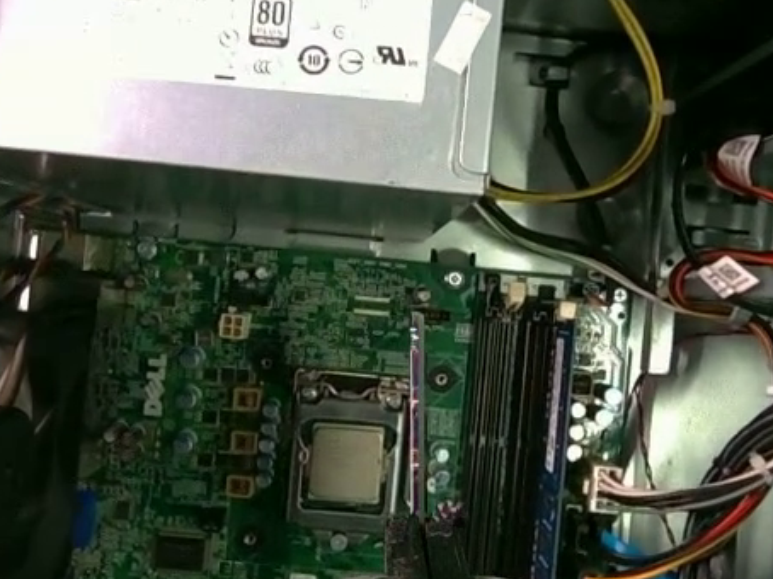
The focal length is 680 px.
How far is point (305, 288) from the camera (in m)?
0.290
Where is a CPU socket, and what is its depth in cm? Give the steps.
Pixel: (346, 457)
Edge pixels: (341, 531), (352, 373)
Apparent span = √((352 - 341)² + (531 - 373)²) = 158 px
Physical span ≈ 6.6 cm
Distance from the camera = focal length · physical span / apparent span = 680 · 6.6 / 158 = 28.4 cm
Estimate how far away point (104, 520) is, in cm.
28.4
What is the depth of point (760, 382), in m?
0.311
